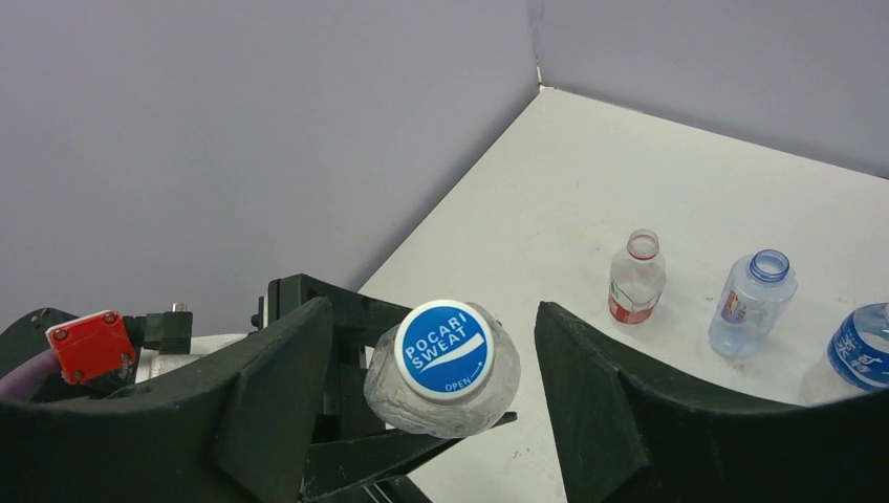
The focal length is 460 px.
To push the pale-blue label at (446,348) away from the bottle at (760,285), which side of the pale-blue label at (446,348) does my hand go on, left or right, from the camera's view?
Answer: right
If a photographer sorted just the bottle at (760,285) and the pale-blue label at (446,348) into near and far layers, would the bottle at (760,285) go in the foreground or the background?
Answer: the background
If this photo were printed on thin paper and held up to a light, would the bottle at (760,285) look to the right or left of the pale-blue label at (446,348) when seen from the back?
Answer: left
